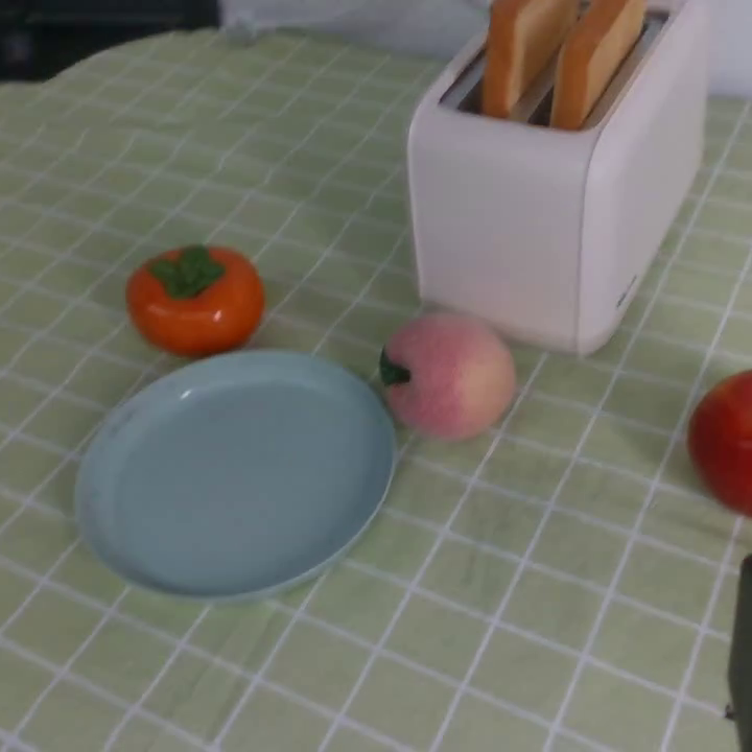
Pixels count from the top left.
Q1. If the left arm grips the plate at (239, 461) across its width and the right arm grips the persimmon the same way, which arm's gripper is open narrower, left arm or right arm?
A1. Right arm

Q2. For the shortest reach from an image edge to the persimmon, should the arm enter from the left or right edge?
A2. Left

Q3. Suppose the persimmon gets flicked horizontally so it crosses the whole picture before leaving. Does it go left or right?
A3. Right

Q4. If I poke the plate at (239, 461) on its left side, will it slide toward the centre of the photo?
A4. Yes

Q5. To photograph it on a seamless paper sweep, which of the plate at (239, 461) or the persimmon would need the shorter sheet?
A5. The persimmon

